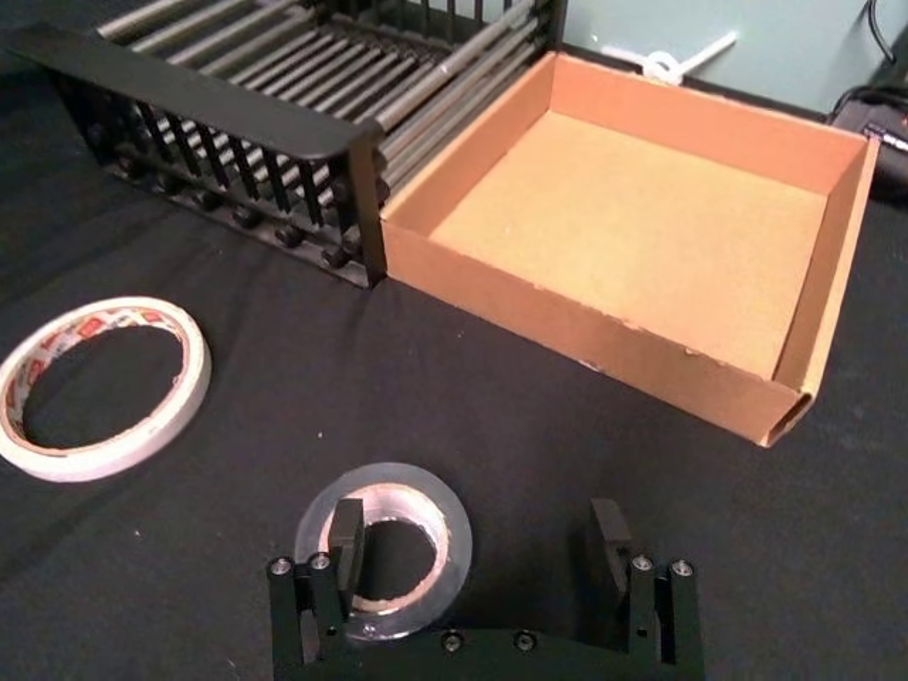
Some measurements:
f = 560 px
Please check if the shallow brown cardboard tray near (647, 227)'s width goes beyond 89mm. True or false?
True.

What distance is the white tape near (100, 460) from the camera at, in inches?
8.8in.

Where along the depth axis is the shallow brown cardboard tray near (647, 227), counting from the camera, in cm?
31.8cm.

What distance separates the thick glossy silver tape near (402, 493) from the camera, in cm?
21.3cm.

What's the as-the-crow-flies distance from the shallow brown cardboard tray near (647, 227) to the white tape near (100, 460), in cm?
29.4cm.

